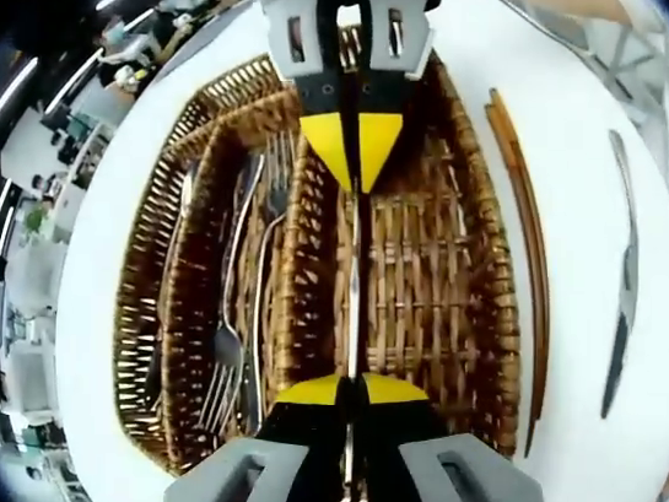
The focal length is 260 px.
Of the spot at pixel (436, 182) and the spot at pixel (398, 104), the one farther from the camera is the spot at pixel (436, 182).
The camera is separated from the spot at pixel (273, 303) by 0.145 metres.
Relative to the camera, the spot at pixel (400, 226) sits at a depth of 0.138 metres.
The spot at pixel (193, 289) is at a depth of 0.146 metres.
